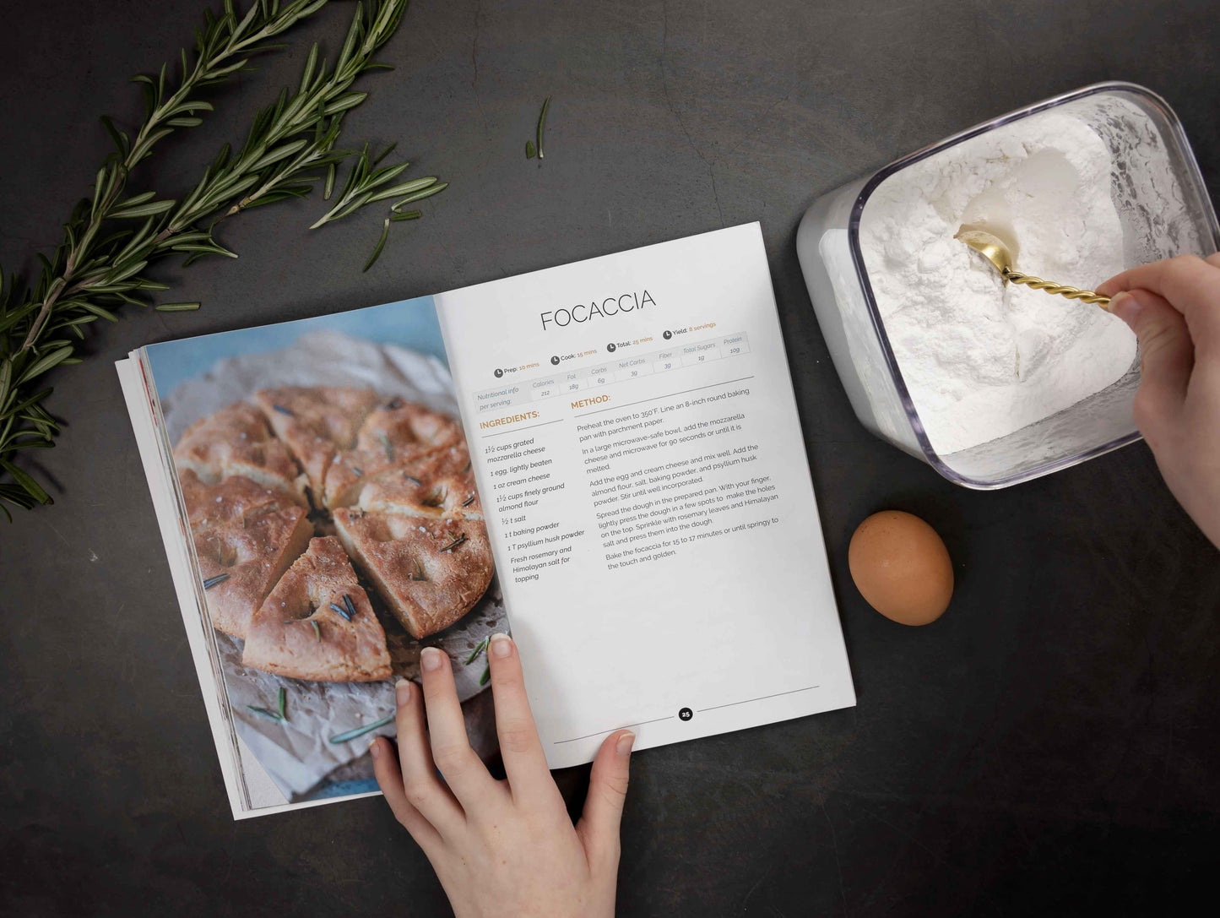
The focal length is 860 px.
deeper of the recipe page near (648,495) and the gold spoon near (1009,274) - The recipe page.
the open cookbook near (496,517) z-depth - 41 centimeters.
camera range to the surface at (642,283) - 40 centimeters.
